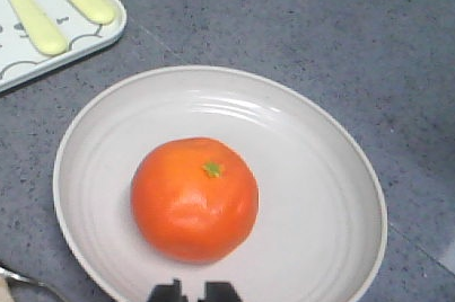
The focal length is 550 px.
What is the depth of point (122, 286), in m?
0.299
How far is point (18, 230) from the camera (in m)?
0.317
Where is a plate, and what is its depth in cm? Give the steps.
Pixel: (316, 250)
Opposite edges: (54, 164), (386, 231)
Apparent size = sqrt((386 - 54)^2 + (231 - 164)^2) = 339 px
Actual size: about 19.8 cm
Depth = focal length * actual size / apparent size = 550 * 19.8 / 339 = 32.1 cm
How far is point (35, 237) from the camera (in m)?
0.317
